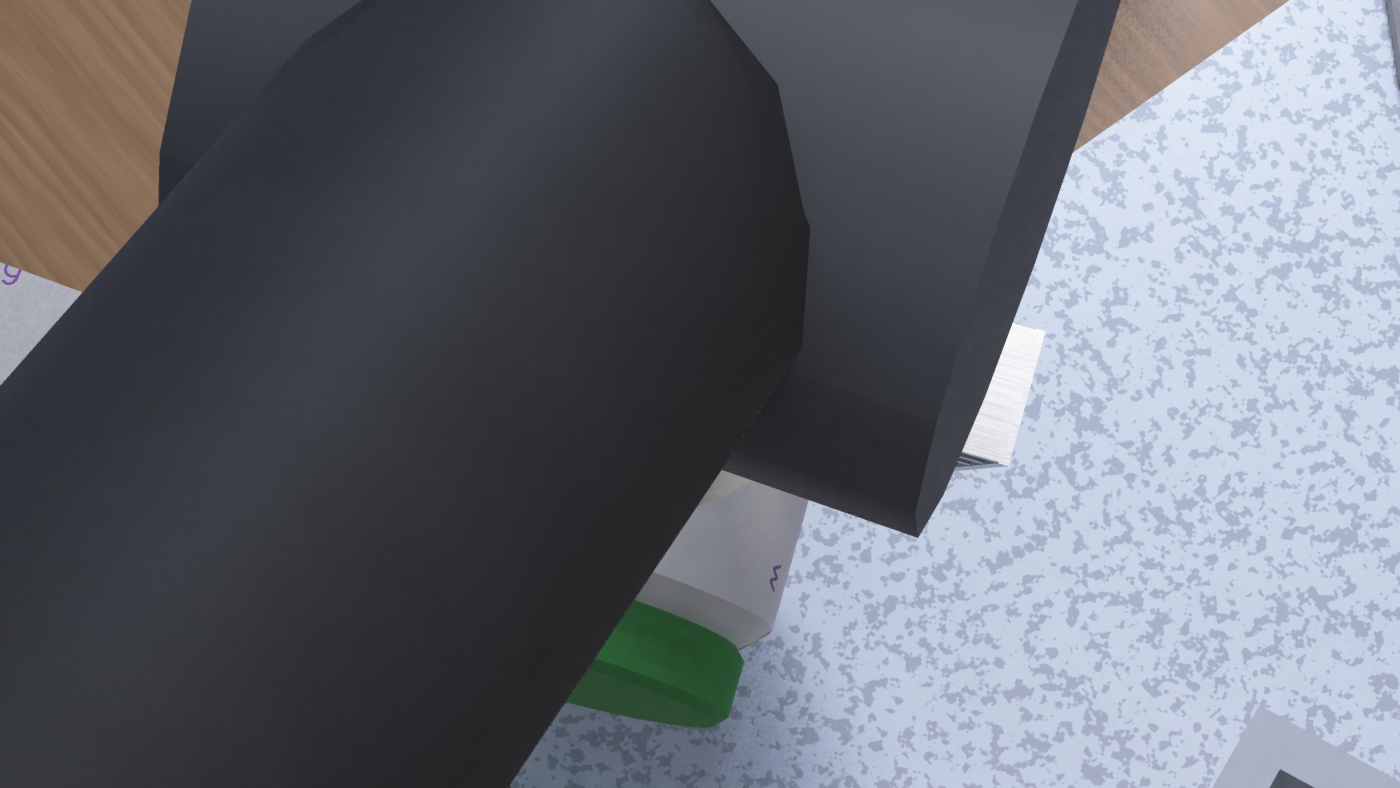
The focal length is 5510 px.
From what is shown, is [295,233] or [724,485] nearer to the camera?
[295,233]

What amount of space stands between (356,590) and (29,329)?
1.683 feet

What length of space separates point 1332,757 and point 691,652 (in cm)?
12.3

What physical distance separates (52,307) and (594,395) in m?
0.474

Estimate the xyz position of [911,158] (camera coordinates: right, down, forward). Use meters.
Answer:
(0.027, -0.030, 0.705)

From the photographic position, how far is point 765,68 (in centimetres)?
70.7

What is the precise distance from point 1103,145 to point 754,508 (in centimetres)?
17.7

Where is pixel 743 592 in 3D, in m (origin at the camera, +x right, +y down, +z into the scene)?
(0.008, 0.037, 1.025)

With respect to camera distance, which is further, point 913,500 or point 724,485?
point 724,485

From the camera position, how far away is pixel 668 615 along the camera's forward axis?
40.06 inches

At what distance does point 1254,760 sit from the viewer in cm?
103.6

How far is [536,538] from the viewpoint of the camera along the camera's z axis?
640 mm

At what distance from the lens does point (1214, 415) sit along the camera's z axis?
45.04 inches

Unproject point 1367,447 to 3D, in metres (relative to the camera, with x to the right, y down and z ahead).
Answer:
(0.138, 0.011, 1.142)

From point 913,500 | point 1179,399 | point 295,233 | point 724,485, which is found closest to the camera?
point 295,233

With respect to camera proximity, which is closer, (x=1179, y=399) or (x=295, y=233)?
(x=295, y=233)

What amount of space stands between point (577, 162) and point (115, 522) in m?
0.097

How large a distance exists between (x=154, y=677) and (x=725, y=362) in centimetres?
12.2

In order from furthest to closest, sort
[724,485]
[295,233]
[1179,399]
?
[1179,399] → [724,485] → [295,233]

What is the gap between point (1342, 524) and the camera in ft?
3.725

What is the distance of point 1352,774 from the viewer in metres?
1.035

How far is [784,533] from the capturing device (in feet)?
3.399

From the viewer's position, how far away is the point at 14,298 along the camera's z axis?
3.661 feet
